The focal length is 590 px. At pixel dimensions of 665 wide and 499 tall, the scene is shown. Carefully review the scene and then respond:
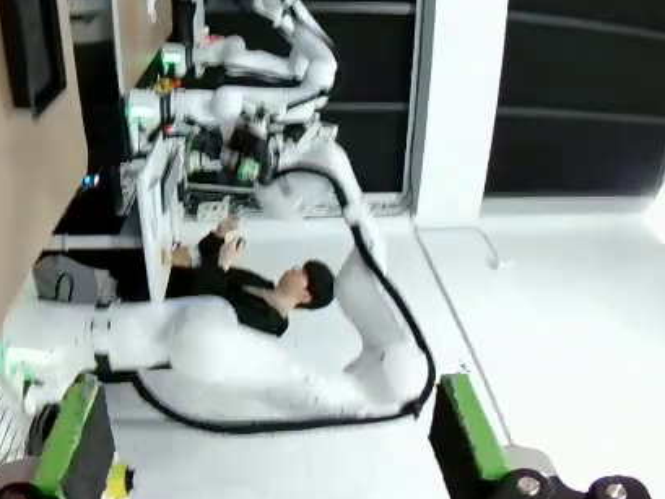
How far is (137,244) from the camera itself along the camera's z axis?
207.7 centimetres

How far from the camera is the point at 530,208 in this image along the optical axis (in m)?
5.75

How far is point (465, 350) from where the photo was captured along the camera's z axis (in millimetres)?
4063

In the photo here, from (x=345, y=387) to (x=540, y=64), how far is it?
4.88 m

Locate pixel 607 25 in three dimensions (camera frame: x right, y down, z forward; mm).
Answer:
(2616, -2050, 4844)

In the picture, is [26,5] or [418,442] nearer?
[26,5]

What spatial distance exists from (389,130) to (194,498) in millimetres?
3568

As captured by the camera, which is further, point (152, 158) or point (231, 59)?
point (231, 59)

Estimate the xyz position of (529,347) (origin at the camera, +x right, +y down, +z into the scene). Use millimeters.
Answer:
(1435, 709, 4096)

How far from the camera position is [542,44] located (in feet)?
16.12

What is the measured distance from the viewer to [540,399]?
3.65 m

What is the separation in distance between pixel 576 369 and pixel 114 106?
11.480 feet

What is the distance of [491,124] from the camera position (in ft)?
16.66

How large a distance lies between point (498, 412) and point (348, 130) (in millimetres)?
2813

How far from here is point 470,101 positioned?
4.93 metres

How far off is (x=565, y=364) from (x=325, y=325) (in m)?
1.78

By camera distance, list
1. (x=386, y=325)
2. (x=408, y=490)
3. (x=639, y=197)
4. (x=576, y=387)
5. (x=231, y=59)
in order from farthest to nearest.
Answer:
(x=639, y=197) > (x=576, y=387) > (x=408, y=490) > (x=231, y=59) > (x=386, y=325)

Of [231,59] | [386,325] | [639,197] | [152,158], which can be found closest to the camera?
[386,325]

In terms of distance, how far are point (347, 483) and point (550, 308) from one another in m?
2.29

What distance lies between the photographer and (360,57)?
4854 mm

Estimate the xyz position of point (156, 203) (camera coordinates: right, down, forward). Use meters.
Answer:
(-0.659, -0.170, 2.146)

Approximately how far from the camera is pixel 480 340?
4157 millimetres

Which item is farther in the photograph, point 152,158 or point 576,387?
point 576,387
